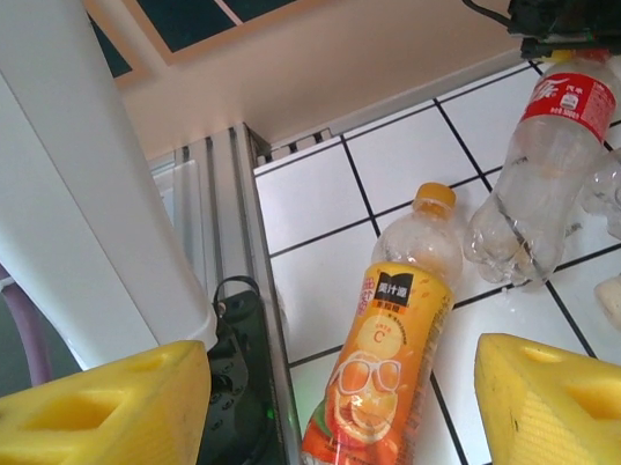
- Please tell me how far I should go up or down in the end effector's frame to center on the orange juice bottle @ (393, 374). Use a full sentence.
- The gripper-frame vertical offset from the gripper line to the orange juice bottle @ (393, 374) comes out to 14 centimeters down.
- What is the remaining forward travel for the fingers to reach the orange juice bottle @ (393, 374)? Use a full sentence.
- Depth-wise, along the approach, the orange juice bottle @ (393, 374) lies in front of the fingers by 12 centimeters.
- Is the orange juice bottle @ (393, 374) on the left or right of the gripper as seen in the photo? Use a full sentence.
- Compared with the jaws, the orange juice bottle @ (393, 374) is off to the right.
